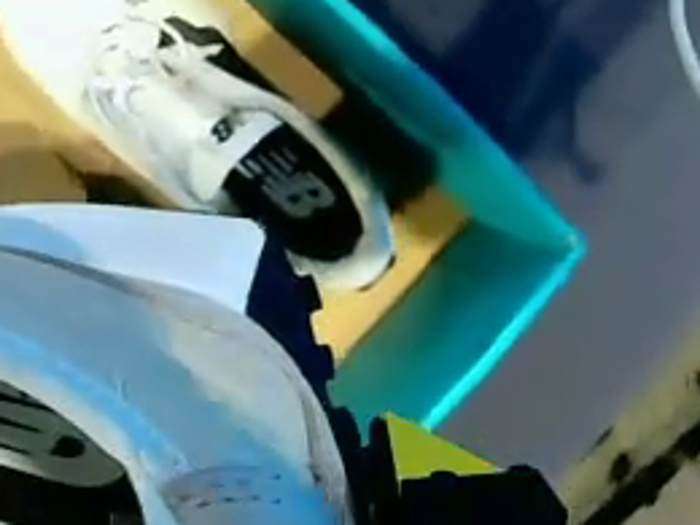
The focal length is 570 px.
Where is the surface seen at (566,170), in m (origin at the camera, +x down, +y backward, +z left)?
(-0.066, -0.405, -0.164)

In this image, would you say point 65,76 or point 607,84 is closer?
point 65,76

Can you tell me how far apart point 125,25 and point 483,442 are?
15.75 inches

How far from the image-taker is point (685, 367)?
1396 millimetres

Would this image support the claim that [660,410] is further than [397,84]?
Yes

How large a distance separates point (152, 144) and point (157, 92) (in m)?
0.025

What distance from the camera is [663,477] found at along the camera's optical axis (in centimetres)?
138.2

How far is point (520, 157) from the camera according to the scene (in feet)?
1.307

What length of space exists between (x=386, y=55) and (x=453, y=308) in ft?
0.517

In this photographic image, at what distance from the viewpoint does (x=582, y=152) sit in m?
0.404

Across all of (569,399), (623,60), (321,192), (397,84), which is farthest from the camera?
(569,399)

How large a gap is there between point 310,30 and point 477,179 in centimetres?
12.0

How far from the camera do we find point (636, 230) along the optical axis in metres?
0.425

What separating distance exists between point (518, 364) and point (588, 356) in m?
0.066

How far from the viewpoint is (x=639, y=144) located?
410 millimetres

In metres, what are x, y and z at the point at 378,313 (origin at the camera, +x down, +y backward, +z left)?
(0.036, -0.402, -0.020)

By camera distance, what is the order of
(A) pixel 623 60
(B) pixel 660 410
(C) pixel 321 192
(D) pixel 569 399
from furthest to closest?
(B) pixel 660 410 > (D) pixel 569 399 > (A) pixel 623 60 > (C) pixel 321 192

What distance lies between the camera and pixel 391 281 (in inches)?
15.68

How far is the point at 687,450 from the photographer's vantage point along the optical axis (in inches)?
55.44

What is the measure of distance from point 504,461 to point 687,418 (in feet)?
4.444

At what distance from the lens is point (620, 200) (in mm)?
417

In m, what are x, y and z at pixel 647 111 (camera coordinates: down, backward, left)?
(-0.116, -0.405, -0.242)
